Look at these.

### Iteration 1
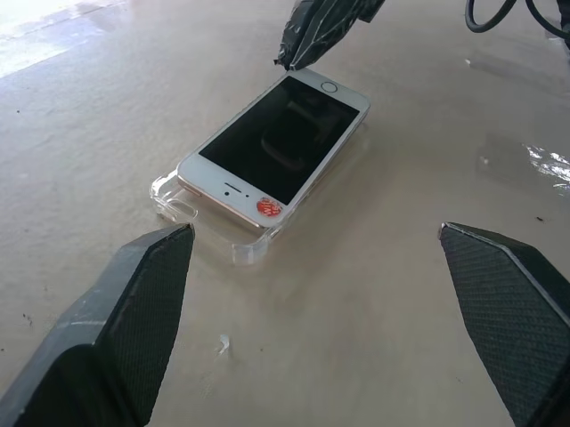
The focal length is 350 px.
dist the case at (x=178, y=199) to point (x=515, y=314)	13 centimeters

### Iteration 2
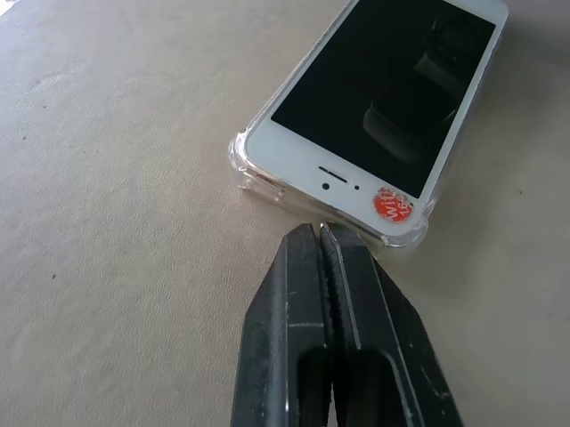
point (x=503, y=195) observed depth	12 centimeters
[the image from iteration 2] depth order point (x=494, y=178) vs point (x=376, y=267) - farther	point (x=494, y=178)
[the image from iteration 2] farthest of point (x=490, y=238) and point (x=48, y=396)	point (x=490, y=238)
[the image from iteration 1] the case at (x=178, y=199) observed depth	16 centimeters
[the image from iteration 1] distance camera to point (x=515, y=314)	7 centimeters
